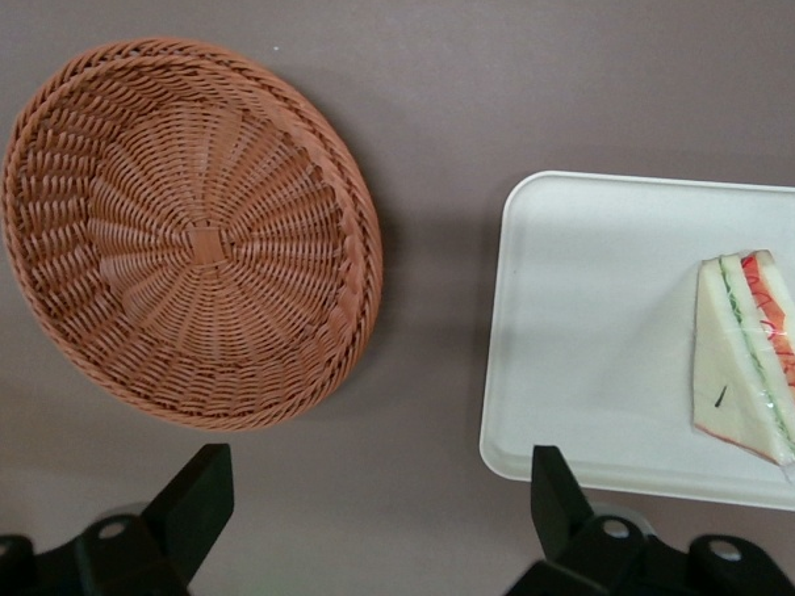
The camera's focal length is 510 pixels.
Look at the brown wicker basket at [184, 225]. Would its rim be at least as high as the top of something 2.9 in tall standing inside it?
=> no
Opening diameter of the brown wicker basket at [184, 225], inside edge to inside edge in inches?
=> 10.7
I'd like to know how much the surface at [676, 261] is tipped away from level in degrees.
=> 0
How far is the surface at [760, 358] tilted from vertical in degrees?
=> 46
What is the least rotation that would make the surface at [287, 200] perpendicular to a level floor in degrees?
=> 87
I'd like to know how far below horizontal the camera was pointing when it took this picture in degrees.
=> 70
